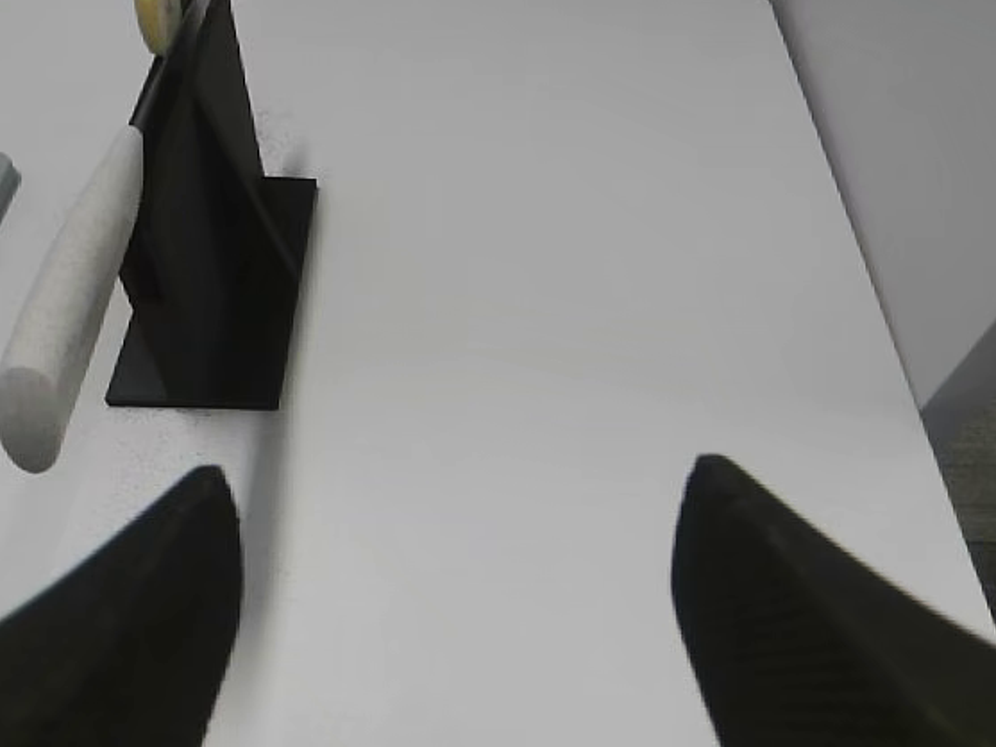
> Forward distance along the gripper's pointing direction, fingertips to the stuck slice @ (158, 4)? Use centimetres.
~27.8 cm
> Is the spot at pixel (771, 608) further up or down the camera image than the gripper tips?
Down
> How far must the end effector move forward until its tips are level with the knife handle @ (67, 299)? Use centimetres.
~13.9 cm
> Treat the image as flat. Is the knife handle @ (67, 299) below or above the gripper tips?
Above
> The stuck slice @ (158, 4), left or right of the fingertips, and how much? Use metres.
0.115 m left
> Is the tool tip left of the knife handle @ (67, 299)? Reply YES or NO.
NO
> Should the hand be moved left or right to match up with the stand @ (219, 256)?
Left
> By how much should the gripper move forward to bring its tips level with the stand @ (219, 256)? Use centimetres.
~28.7 cm
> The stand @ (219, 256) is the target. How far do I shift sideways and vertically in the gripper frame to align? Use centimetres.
10.7 cm left, 5.5 cm down
